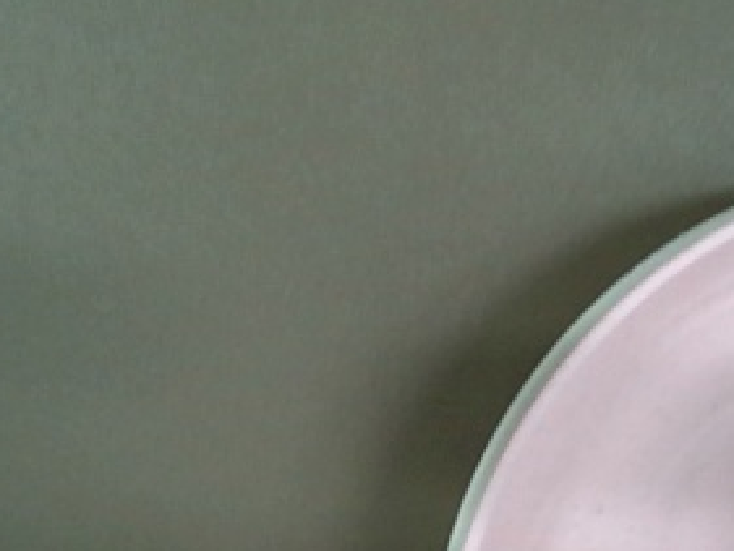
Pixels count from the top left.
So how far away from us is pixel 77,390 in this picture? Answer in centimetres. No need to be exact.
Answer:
Roughly 21 centimetres from the viewpoint.
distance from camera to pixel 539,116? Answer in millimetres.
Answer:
About 205 millimetres from the camera.
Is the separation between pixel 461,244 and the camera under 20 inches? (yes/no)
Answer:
yes
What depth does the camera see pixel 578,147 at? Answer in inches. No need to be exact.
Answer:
8 inches.
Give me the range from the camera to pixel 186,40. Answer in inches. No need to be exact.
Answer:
Around 8 inches.
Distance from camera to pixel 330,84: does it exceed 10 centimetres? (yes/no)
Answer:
yes
